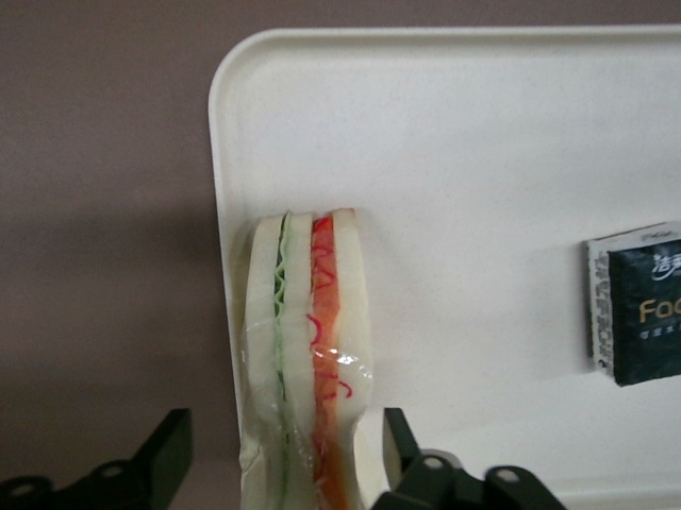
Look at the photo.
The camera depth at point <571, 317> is 22.5 cm.
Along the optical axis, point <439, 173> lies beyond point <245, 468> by 5.4 cm.
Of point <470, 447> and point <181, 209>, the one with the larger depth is point <470, 447>.
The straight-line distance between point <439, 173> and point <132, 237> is 15.5 cm.
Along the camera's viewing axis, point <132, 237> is 20.3 cm out.
